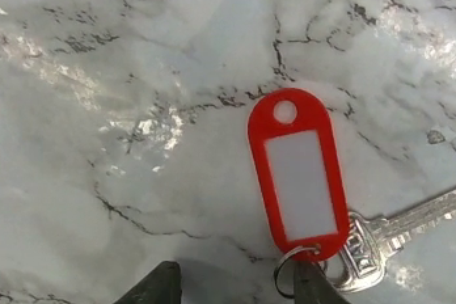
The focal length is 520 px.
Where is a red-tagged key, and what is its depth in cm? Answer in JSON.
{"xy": [288, 127], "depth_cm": 13.7}
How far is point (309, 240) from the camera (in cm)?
14.8
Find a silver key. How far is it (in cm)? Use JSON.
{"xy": [376, 239], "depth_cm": 14.8}
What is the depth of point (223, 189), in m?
0.144
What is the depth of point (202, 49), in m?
0.131
